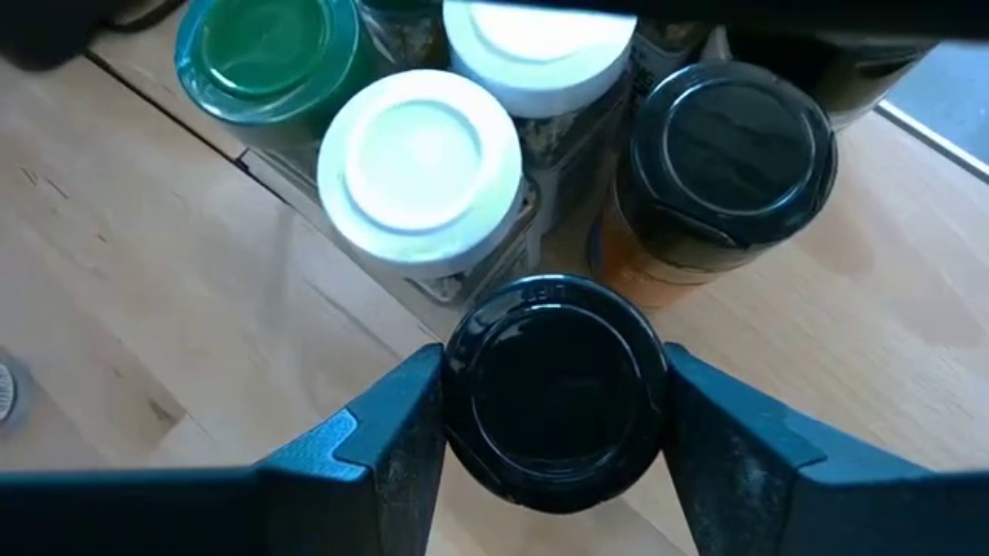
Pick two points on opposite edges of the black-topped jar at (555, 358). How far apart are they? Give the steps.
True size ~ 4.5 cm
Edges: (555, 275), (555, 513)
Size in pixels = 513 - 275 = 238 px
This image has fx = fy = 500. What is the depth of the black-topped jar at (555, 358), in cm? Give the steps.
Distance from the camera = focal length * true size / size in pixels = 500 * 4.5 / 238 = 9.5 cm
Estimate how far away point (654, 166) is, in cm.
10.5
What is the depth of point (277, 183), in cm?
27.5
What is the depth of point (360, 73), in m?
0.12
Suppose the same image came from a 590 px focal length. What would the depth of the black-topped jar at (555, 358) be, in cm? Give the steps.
Distance from the camera = focal length * true size / size in pixels = 590 * 4.5 / 238 = 11.2 cm
